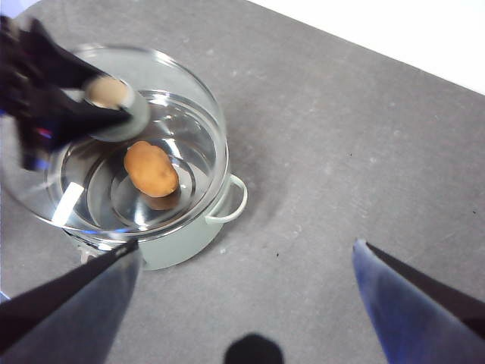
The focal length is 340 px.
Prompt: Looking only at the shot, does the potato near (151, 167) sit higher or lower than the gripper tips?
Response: In the shot, the potato near (151, 167) appears higher than the gripper tips.

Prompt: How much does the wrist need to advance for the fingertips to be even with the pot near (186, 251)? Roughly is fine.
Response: Something like 29 centimetres.

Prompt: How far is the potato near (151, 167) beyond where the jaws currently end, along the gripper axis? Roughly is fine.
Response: Still 34 centimetres.

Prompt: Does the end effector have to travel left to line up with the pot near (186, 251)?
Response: Yes.

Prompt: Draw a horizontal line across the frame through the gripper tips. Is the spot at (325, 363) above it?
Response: No.

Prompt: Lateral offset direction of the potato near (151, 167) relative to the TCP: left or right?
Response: It's left for the potato near (151, 167).

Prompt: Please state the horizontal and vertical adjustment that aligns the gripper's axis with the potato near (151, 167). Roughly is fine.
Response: You'd move 14 centimetres to the left and 8 centimetres down.

